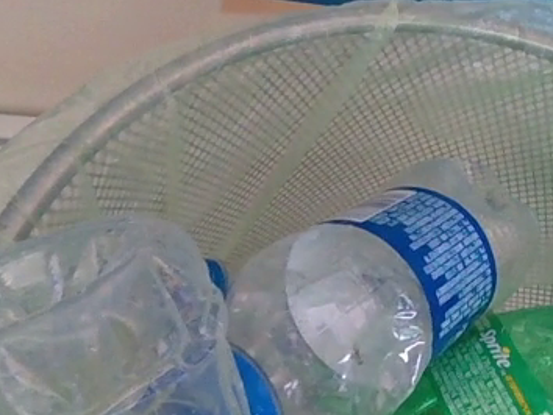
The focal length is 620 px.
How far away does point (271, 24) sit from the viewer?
0.598ft

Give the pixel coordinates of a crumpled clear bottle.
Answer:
(42, 372)

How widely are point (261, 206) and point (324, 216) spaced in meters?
0.03

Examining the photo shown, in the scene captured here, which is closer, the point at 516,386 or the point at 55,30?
the point at 516,386

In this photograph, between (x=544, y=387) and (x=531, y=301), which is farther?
(x=531, y=301)

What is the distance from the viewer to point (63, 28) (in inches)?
15.90

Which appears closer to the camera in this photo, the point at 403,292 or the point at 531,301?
the point at 403,292

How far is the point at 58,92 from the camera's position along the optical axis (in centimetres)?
45.2

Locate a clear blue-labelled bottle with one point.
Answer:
[400, 284]

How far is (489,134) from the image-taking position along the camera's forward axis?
216mm

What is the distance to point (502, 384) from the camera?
7.68 inches

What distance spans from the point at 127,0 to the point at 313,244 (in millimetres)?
273

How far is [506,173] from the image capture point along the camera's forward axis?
22.6 centimetres

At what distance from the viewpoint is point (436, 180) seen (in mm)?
203

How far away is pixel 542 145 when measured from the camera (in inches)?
8.43

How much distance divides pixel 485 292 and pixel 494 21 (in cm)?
8.3

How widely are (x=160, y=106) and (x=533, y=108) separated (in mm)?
125

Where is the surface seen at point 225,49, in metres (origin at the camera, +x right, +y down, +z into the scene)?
(-0.013, -0.041, 0.164)

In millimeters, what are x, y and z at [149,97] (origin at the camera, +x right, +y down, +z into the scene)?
(-32, -27, 155)
